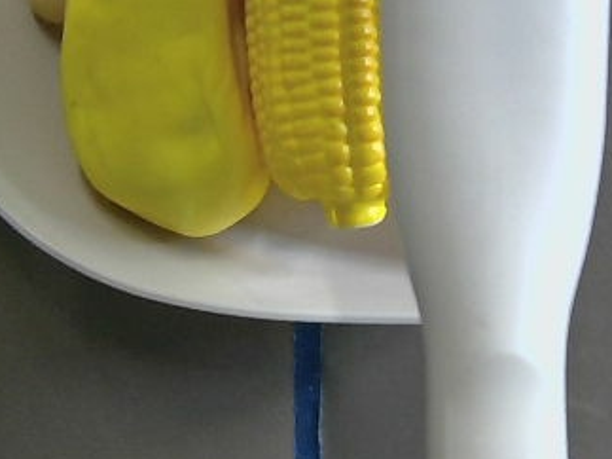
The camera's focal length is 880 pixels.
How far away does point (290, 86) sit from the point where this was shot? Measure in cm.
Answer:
22.9 cm
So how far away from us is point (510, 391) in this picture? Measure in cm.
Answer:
11.1 cm
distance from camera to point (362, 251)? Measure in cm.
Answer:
28.7 cm
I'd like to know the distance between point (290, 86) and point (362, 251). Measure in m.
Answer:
0.076 m
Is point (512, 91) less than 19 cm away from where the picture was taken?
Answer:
yes
